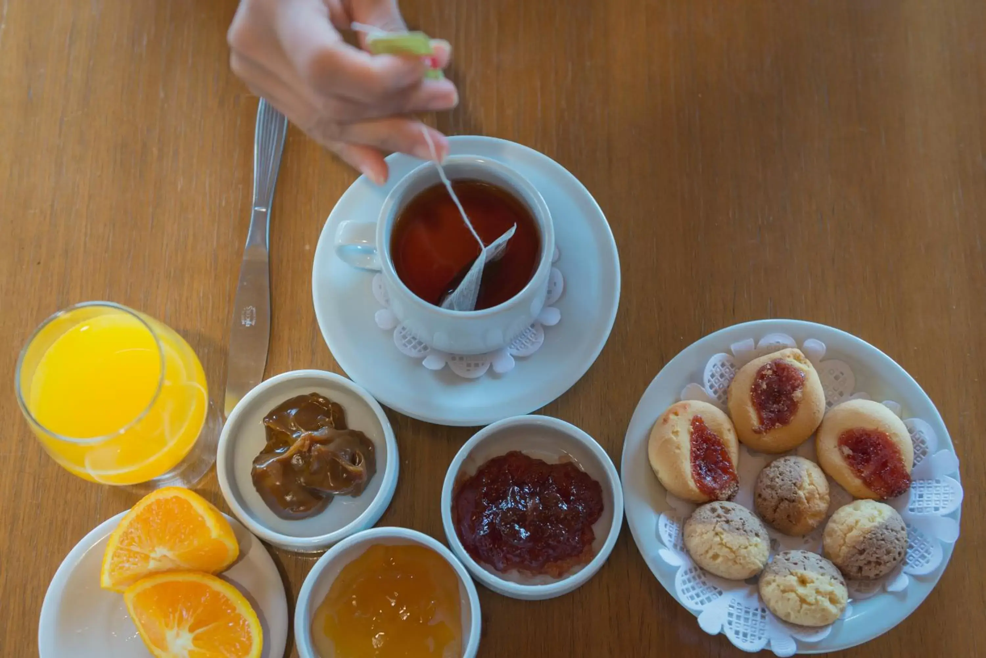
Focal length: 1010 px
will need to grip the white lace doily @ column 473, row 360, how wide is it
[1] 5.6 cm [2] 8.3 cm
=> 2
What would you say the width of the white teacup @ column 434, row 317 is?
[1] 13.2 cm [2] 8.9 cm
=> 2
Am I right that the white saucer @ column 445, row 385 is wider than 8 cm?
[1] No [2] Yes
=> 2
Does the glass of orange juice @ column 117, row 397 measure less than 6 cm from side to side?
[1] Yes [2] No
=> 2
